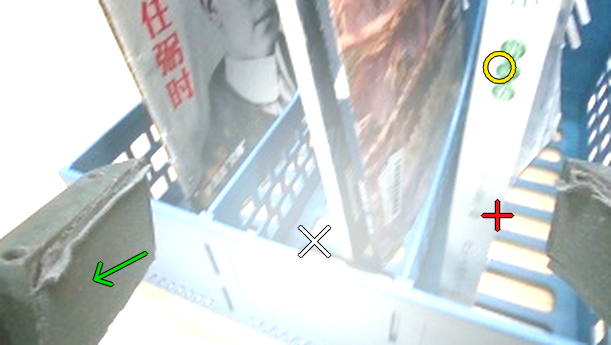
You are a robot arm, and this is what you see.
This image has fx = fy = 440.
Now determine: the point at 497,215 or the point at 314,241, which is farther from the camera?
the point at 314,241
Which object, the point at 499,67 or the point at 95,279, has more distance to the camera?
the point at 499,67
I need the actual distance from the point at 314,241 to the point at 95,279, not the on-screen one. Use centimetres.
20.6cm
